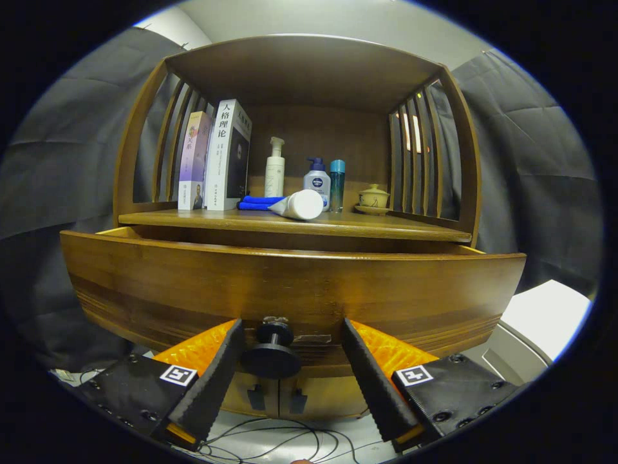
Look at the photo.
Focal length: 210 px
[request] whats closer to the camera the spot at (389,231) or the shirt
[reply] I'd need a view that shows the shirt, and this one doesn't.
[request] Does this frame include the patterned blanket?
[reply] No.
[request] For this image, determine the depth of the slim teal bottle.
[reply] Around 47.7 centimeters.
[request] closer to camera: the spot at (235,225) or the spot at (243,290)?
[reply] The spot at (243,290).
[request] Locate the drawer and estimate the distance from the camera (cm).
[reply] (293,289), 13.3 centimeters
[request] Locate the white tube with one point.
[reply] (299,205)
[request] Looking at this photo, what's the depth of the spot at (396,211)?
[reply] Around 52.3 centimeters.
